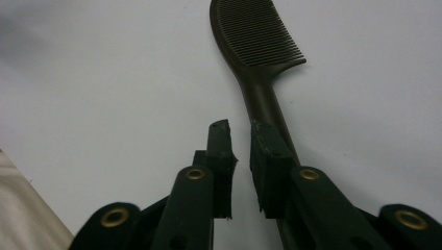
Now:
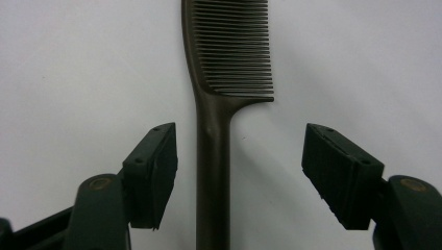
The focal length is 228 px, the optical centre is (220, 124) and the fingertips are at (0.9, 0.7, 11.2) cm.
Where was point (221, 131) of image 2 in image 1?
[265, 90]
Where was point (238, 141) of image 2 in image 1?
[286, 105]
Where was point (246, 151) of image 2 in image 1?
[297, 111]
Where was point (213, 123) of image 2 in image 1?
[255, 86]
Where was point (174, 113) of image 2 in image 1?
[223, 99]
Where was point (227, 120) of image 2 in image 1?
[268, 81]
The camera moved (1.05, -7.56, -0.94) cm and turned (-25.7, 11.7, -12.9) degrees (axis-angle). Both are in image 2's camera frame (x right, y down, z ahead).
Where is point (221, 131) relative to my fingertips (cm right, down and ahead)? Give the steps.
In image 1: (265, 90)
Lens distortion: small
Without the rotation = (265, 90) rotated by (25.7, -11.7, 12.9) degrees = (242, -19)
Parallax in y = -19 - 131 = -150 px
Pixels from centre = -19 - 124 = -143 px
Depth = (focal length * move down - pixels from centre * move ahead) / parallax = (228 * (-7.56) - (-143) * (-0.94)) / (-150) = (-1723.68 - 134.42) / (-150) = -1858.1 / (-150) = 12.4 cm
Right of the camera = (x - centre x) * depth / focal length = (221 - 220) * 12.4 / 228 = 0.1 cm
Down from the camera = (y - centre y) * depth / focal length = (131 - 124) * 12.4 / 228 = 0.4 cm
Offset = (right, down, depth) - fingertips = (0.1, 0.4, 12.4) - (0.9, 0.7, 11.2) = (-0.8, -0.3, 1.2) cm
Would the fingertips close on that exact spot? maybe
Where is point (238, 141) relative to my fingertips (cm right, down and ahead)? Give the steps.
In image 1: (286, 105)
Lens distortion: small
Without the rotation = (286, 105) rotated by (25.7, -11.7, 12.9) degrees = (258, 6)
Parallax in y = 6 - 141 = -135 px
Pixels from centre = 6 - 124 = -118 px
Depth = (focal length * move down - pixels from centre * move ahead) / parallax = (228 * (-7.56) - (-118) * (-0.94)) / (-135) = (-1723.68 - 110.92) / (-135) = -1834.6 / (-135) = 13.6 cm
Right of the camera = (x - centre x) * depth / focal length = (238 - 220) * 13.6 / 228 = 1.1 cm
Down from the camera = (y - centre y) * depth / focal length = (141 - 124) * 13.6 / 228 = 1.0 cm
Offset = (right, down, depth) - fingertips = (1.1, 1.0, 13.6) - (0.9, 0.7, 11.2) = (0.2, 0.3, 2.4) cm
Would the fingertips close on that exact spot? no
